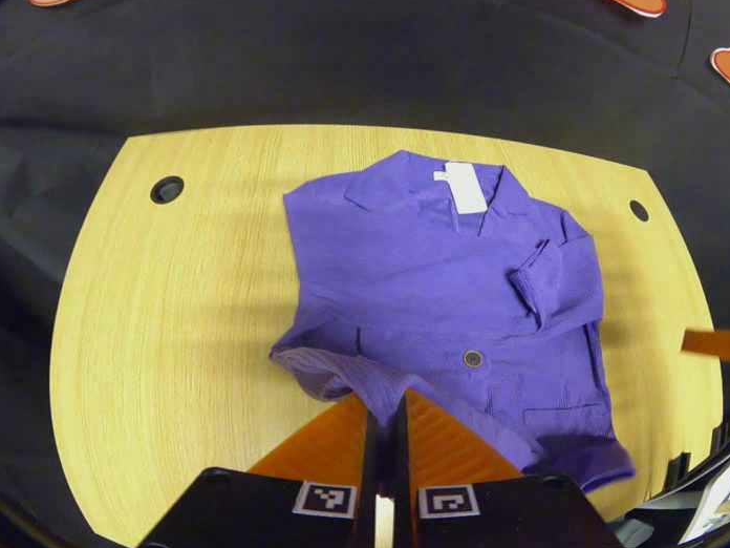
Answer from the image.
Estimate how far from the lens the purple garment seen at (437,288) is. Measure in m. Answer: 0.419 m
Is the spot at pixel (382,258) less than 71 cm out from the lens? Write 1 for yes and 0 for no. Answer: 1
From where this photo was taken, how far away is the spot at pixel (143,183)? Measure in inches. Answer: 18.9 in
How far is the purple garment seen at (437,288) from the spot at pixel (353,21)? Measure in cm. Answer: 42.0 cm
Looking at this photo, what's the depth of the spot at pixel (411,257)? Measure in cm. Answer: 44.3 cm
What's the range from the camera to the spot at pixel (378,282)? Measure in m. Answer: 0.420 m
